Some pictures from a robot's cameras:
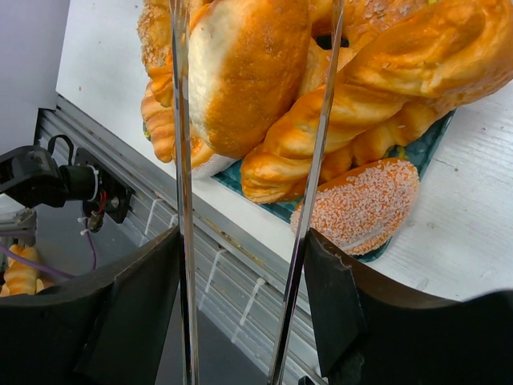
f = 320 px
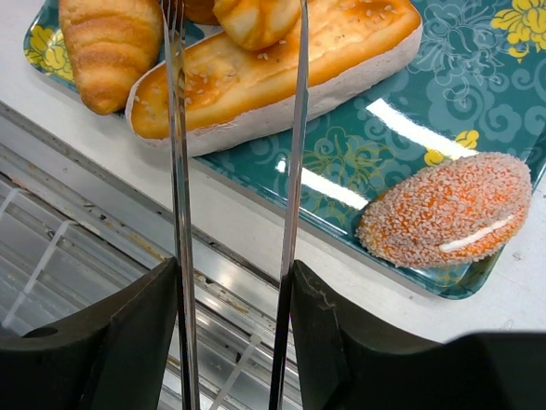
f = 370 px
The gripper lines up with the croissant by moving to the left.
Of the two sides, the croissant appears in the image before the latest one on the right.
